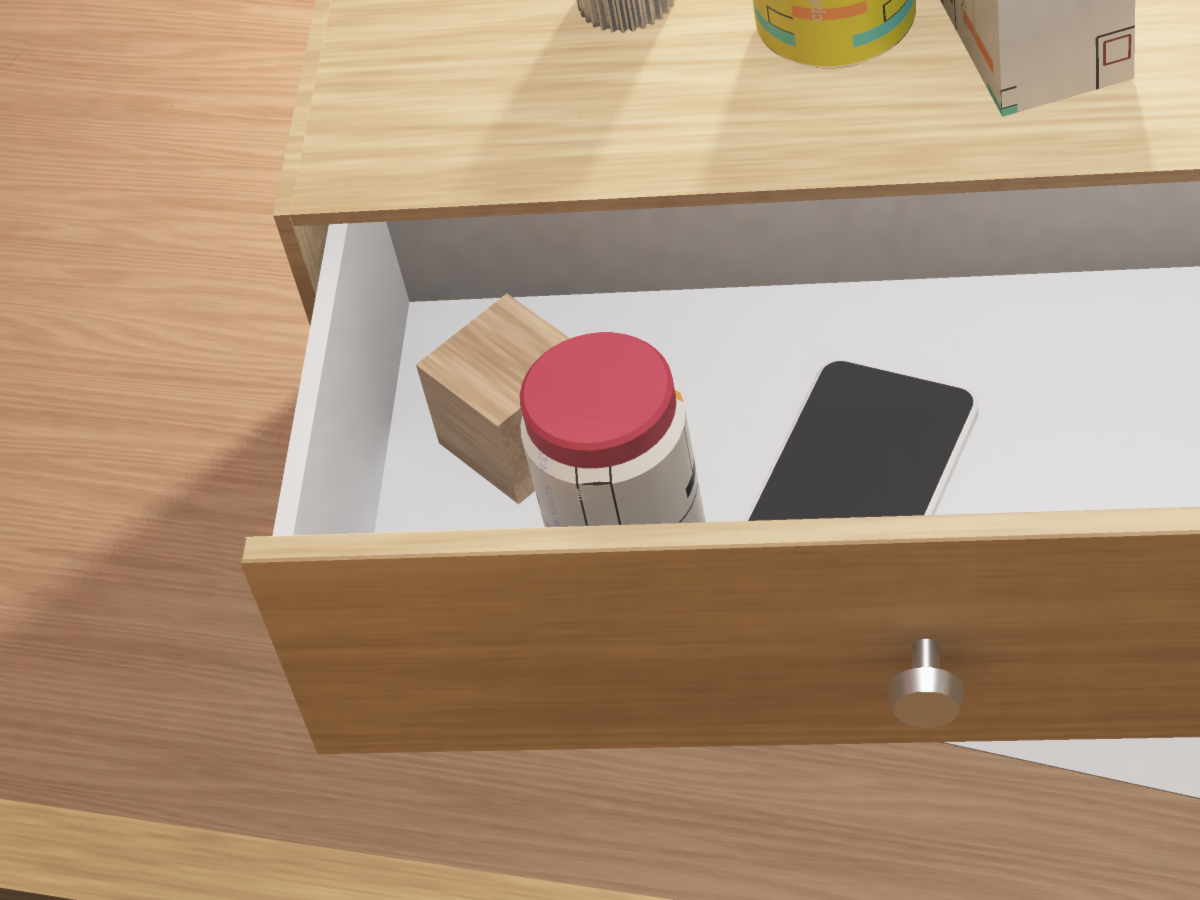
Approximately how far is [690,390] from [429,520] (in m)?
0.128

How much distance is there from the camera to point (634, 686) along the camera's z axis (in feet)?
3.441

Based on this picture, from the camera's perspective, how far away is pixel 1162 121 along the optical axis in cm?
106.6

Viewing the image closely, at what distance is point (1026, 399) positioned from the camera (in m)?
1.165

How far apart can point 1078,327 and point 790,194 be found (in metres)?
0.180

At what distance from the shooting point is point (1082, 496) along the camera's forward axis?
1.128m

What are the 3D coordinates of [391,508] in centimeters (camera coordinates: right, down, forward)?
(-9.0, 2.5, 117.7)

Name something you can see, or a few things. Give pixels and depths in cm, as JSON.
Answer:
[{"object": "jar", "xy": [608, 435], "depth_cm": 103.3}]

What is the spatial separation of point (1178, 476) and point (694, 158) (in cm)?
24.0

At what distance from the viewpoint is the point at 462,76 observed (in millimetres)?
1140

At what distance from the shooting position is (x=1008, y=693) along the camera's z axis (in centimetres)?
103.5

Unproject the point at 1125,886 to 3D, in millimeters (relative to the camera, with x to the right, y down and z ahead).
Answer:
(227, 188, 1182)

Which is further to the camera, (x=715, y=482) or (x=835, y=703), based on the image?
(x=715, y=482)

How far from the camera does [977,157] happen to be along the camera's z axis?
3.504ft

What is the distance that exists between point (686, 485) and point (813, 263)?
18.0 cm

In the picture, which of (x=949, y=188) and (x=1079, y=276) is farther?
(x=1079, y=276)

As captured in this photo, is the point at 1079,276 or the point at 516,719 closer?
the point at 516,719

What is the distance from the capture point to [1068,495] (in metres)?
1.130
